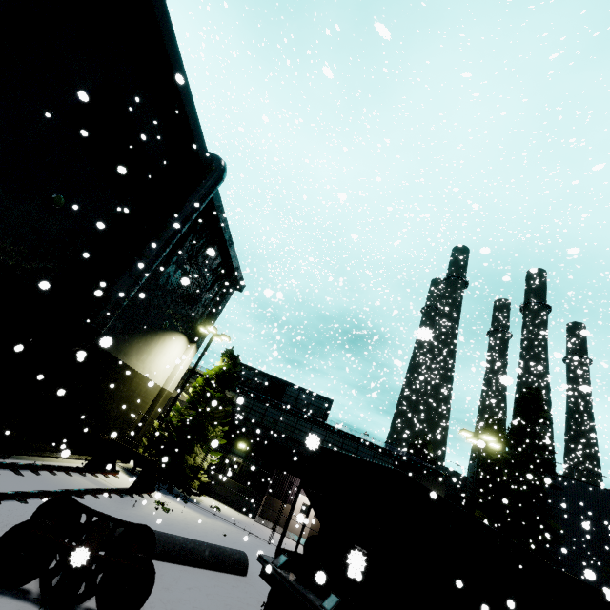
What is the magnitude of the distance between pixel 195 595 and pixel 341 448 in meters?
16.9

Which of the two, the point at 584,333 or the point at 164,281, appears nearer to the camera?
the point at 584,333

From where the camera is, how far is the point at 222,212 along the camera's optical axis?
782 inches

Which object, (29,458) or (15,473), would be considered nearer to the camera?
(15,473)

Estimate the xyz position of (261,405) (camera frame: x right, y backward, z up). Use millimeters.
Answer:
(-3557, -25016, -8247)

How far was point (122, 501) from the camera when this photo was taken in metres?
12.3

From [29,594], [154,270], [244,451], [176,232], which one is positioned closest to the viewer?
[29,594]

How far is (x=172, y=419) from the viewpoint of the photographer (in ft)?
68.7

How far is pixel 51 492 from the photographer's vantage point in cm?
948

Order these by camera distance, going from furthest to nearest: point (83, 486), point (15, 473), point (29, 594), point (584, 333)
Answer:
1. point (83, 486)
2. point (15, 473)
3. point (584, 333)
4. point (29, 594)

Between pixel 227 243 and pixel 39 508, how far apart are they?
1734cm

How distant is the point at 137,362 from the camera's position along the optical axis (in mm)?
18453

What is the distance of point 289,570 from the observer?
24.1 ft

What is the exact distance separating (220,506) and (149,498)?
7570 mm

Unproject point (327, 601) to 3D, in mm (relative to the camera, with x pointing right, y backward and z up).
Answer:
(444, -6047, -5886)

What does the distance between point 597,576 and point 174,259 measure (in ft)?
138

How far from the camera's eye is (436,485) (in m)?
22.3

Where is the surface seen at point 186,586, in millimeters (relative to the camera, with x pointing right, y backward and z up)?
(-3204, -8234, -7604)

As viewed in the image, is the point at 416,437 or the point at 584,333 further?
the point at 416,437

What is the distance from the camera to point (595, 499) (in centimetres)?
2852

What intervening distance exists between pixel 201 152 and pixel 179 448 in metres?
17.5

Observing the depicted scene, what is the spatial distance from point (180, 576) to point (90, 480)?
22.9 ft

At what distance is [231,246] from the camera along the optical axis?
22.6 metres
